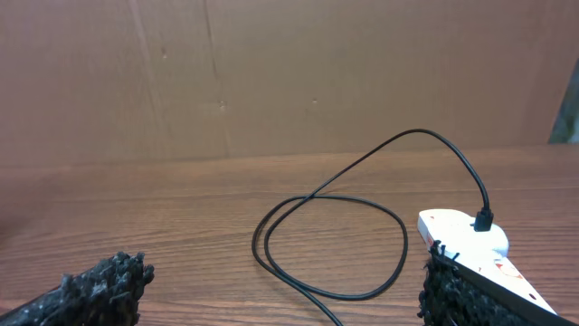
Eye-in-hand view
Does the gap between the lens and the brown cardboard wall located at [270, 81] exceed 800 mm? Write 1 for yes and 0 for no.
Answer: 0
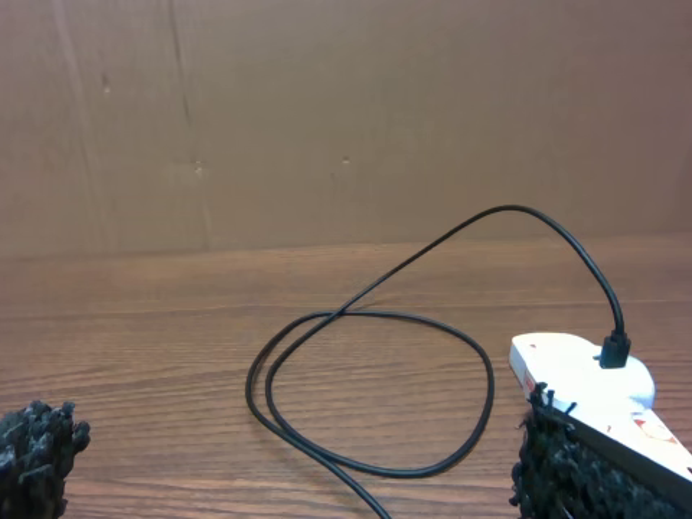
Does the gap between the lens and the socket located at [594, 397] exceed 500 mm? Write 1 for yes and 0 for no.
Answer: 0
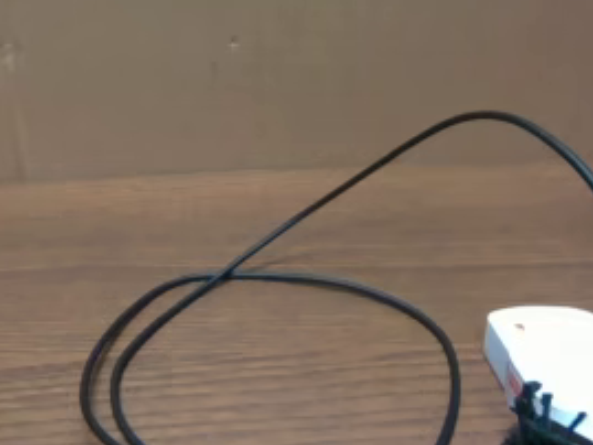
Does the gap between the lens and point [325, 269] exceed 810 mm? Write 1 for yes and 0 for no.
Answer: 0
